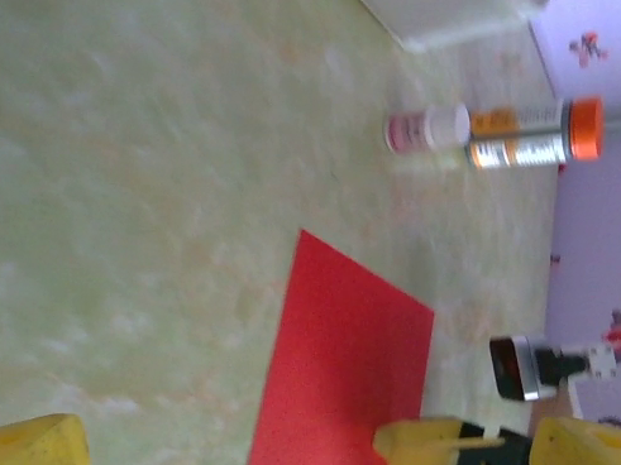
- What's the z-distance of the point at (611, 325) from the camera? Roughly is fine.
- 75cm.
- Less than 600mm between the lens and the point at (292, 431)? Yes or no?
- Yes.
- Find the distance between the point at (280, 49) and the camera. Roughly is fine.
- 26cm.
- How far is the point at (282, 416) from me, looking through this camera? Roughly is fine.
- 26cm.
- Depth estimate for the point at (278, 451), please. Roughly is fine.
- 26cm.
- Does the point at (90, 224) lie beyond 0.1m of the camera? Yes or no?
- Yes.
